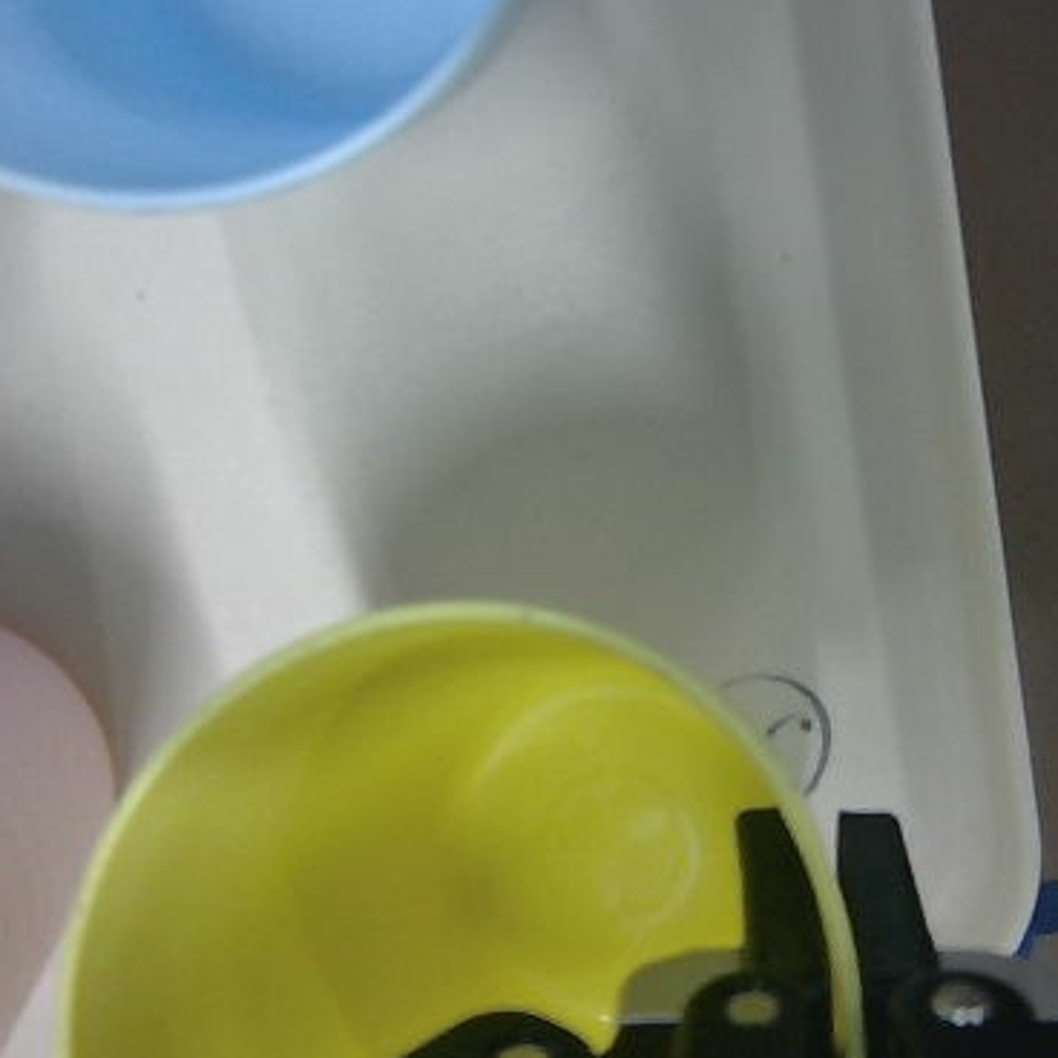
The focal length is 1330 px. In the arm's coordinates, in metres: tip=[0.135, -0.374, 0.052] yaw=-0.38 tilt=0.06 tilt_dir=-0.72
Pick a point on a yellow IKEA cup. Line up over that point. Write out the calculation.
Yellow IKEA cup: pixel (455, 812)
Where the gripper would land: (776, 726)
Error right in the picture: about -0.050 m
Error up in the picture: about -0.005 m
Picture right, in the arm's axes = (cos(yaw), sin(yaw)) = (cos(-0.38), sin(-0.38)) = (0.929, -0.371)
Picture up, in the arm's axes = (-sin(yaw), cos(yaw)) = (0.371, 0.929)
Move = error right * picture right + error up * picture up = -0.050 * (0.929, -0.371) + (-0.005) * (0.371, 0.929) = (-0.048, 0.014) m
New position = tip + move = (0.135, -0.374) + (-0.048, 0.014) = (0.087, -0.360) m
Distance to move = sqrt((-0.048)^2 + 0.014^2) = 0.050 m
Lined up already (within 0.02 m)? 0.050 >= 0.02, so no
